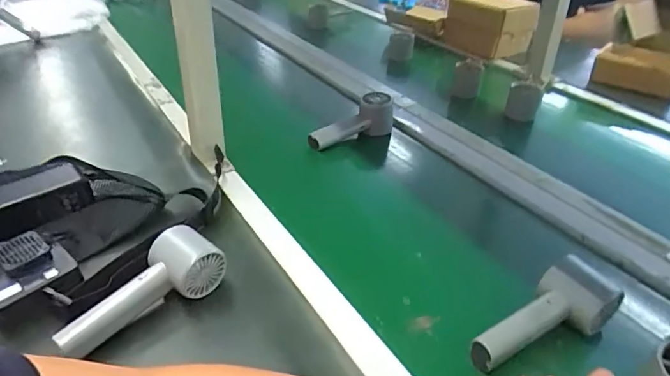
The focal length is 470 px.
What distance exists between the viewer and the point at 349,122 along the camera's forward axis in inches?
31.25

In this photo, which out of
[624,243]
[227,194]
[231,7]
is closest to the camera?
[624,243]

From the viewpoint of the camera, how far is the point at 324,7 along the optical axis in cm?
139.3

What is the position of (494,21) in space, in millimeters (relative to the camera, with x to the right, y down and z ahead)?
(374, -392, 1109)

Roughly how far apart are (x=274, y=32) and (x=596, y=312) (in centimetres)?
117.2

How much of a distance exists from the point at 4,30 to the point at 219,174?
89.8cm

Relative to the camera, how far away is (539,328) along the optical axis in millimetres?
424

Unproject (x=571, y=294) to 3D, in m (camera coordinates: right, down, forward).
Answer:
(0.217, 0.097, 0.433)

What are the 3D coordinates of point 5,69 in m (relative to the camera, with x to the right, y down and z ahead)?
(-0.777, -0.279, 1.114)

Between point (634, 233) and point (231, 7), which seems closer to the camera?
point (634, 233)

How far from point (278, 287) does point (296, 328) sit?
0.06m

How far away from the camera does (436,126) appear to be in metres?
0.83

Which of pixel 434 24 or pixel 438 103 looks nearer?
pixel 438 103

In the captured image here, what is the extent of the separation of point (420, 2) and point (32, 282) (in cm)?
133.0

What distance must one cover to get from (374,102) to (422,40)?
49.0cm

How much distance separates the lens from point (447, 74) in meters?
1.21

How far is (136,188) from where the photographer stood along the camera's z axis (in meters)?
0.59

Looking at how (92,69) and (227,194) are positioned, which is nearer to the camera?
(227,194)

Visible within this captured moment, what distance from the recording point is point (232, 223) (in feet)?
1.92

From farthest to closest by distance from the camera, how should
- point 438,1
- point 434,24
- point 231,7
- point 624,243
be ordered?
point 231,7, point 438,1, point 434,24, point 624,243

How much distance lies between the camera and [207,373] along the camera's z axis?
0.31 m

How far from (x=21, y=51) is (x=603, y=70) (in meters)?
1.34

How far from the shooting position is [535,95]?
820 mm
